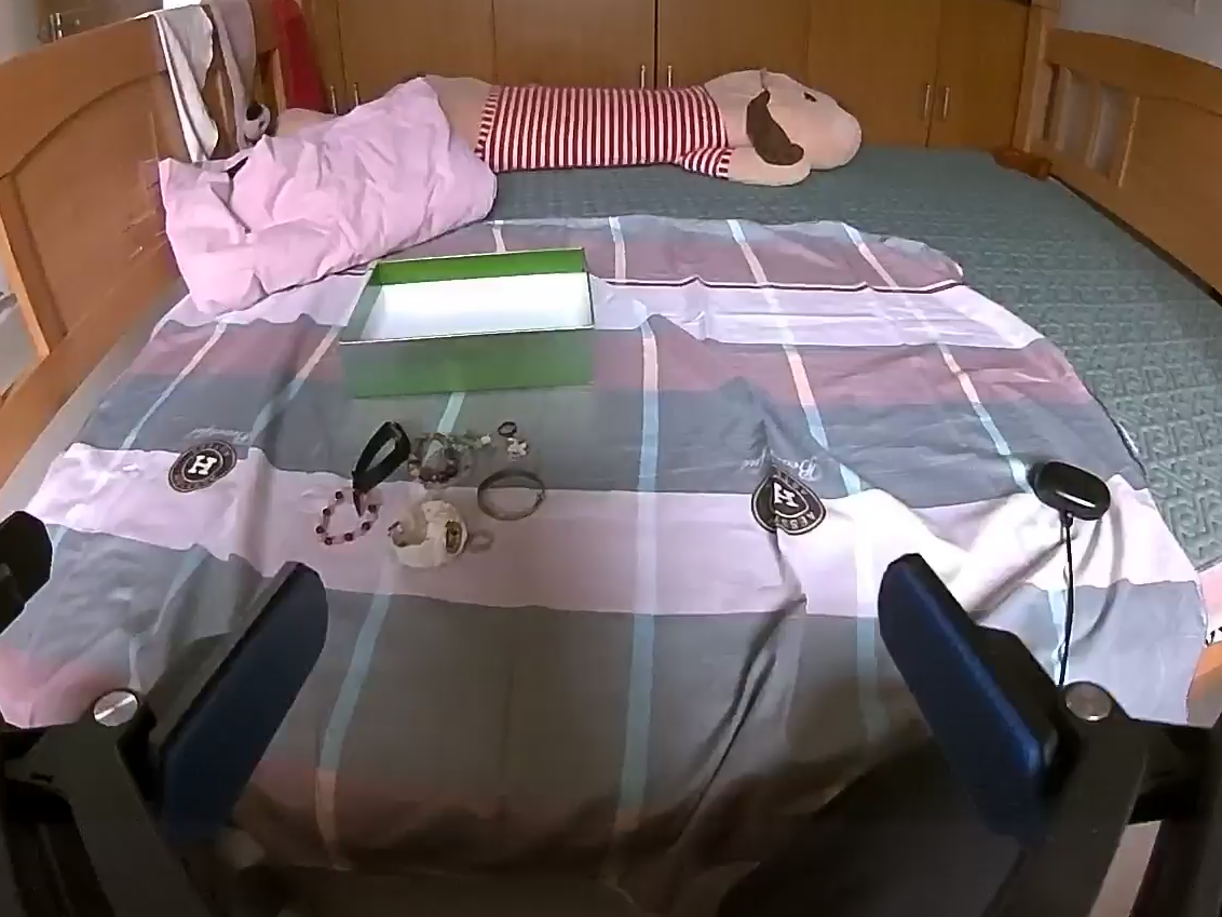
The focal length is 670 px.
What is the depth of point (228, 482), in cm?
58.3
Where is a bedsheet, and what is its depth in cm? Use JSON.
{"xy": [624, 692], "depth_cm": 42.2}
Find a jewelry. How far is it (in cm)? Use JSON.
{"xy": [504, 479], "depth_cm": 60.3}
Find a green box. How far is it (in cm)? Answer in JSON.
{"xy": [450, 351], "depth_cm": 67.9}
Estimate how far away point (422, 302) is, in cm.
85.0
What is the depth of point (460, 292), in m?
0.853
